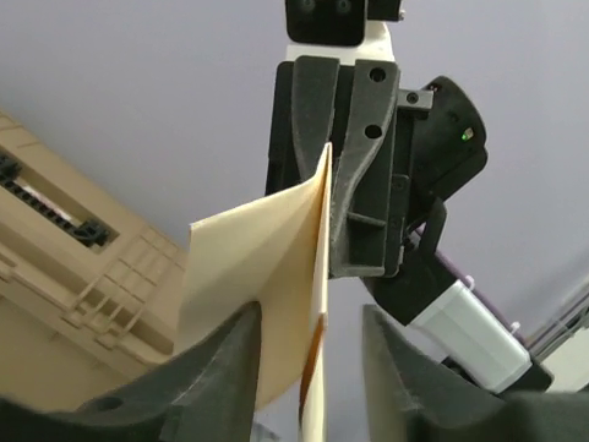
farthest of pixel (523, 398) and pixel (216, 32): pixel (216, 32)
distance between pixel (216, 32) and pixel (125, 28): 12.1 centimeters
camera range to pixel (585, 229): 75.2 centimeters
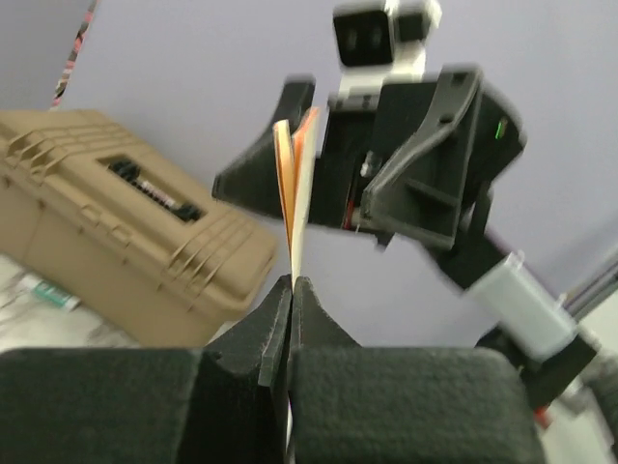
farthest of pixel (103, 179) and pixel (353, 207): pixel (103, 179)
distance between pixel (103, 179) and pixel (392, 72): 44.3 centimeters
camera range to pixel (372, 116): 25.4 centimeters
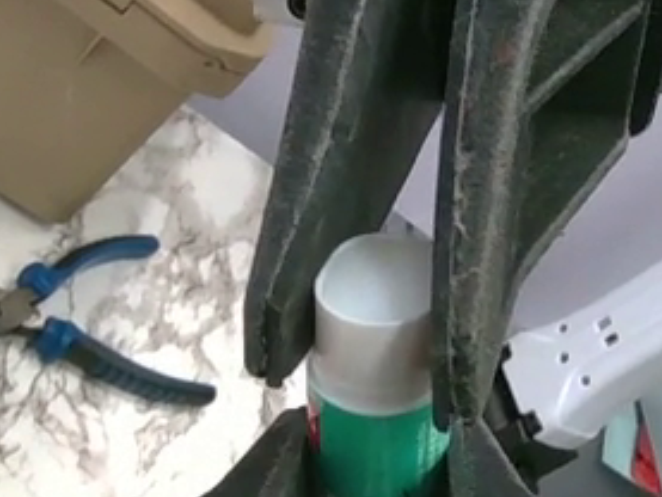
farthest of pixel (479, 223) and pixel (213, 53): pixel (213, 53)
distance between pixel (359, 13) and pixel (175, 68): 37.0 centimeters
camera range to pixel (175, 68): 46.9 centimeters
